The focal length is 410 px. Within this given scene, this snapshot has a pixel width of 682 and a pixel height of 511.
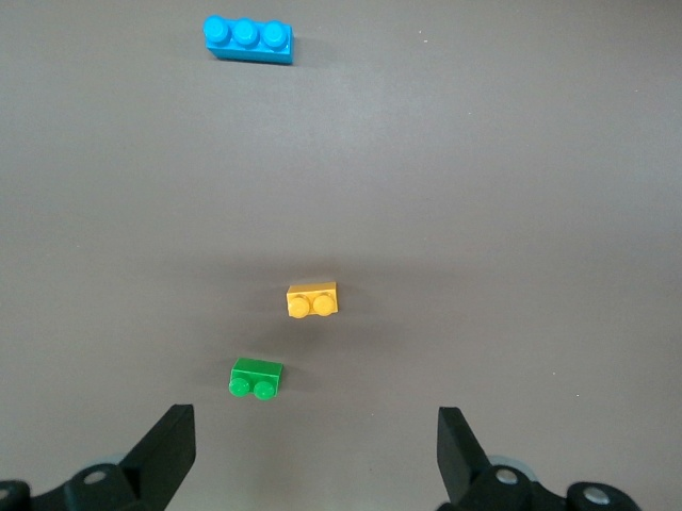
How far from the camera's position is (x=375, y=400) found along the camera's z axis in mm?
588

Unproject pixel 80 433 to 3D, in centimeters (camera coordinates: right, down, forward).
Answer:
(-37.8, 24.9, 58.6)

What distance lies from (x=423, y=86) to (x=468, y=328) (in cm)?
32.4

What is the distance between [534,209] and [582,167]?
8.0cm

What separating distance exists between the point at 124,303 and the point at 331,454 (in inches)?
14.23

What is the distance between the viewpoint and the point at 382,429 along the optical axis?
1.960 feet

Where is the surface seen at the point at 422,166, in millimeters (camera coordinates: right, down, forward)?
(100, -119, 526)

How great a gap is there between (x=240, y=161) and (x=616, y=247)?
20.12 inches

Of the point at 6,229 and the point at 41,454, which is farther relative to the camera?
the point at 41,454

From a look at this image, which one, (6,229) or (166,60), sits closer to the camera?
(166,60)

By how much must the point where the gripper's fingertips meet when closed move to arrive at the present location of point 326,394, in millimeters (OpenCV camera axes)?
(-15, 128, 420)

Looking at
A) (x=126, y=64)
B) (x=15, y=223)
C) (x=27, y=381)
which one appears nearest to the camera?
(x=126, y=64)

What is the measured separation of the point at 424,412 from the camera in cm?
59.4

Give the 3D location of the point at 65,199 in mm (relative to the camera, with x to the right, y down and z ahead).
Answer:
(-355, -77, 522)

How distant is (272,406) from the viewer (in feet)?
1.92

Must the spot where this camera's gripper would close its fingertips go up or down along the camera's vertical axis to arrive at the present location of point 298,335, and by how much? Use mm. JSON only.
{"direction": "down", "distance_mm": 42}

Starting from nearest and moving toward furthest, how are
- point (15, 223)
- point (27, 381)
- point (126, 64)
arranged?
point (126, 64), point (15, 223), point (27, 381)

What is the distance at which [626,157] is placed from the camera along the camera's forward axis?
0.53m

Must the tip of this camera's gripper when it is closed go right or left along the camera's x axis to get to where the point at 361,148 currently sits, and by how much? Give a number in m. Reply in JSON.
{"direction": "right", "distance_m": 0.032}

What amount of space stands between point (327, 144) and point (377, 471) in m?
0.47

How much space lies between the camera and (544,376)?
1.927 ft

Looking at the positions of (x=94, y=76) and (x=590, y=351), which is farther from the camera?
(x=590, y=351)

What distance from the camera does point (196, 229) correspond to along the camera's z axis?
21.03 inches

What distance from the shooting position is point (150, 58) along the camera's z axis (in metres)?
0.49

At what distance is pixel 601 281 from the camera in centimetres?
56.2

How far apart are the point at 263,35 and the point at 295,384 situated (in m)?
0.44

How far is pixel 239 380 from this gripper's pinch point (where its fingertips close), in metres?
0.39
